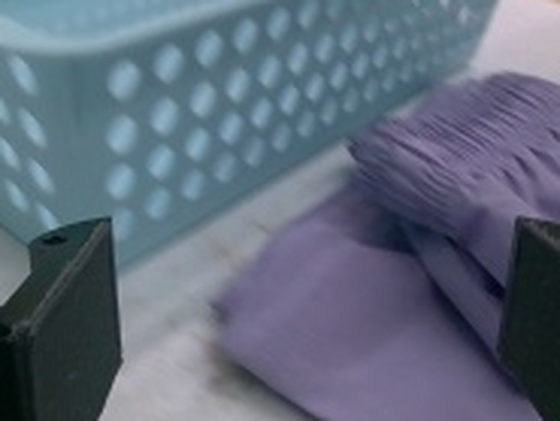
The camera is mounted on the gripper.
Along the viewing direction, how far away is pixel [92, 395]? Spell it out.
eight centimetres
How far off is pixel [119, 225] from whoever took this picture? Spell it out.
nineteen centimetres
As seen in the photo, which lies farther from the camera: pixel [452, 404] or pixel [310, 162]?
pixel [310, 162]
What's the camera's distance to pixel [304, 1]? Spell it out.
twenty centimetres
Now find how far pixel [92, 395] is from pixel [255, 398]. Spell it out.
ten centimetres
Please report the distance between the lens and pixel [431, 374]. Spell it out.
eighteen centimetres
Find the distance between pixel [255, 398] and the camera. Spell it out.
eighteen centimetres
